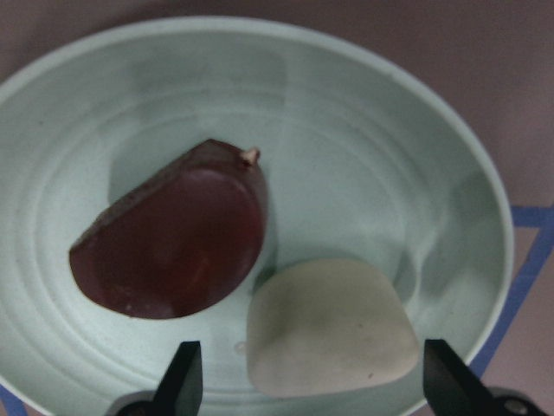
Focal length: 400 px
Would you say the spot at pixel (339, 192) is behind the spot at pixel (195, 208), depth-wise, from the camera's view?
yep
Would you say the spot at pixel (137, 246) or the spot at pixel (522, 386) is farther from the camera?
spot at pixel (522, 386)
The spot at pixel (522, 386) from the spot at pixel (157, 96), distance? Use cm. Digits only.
23.8
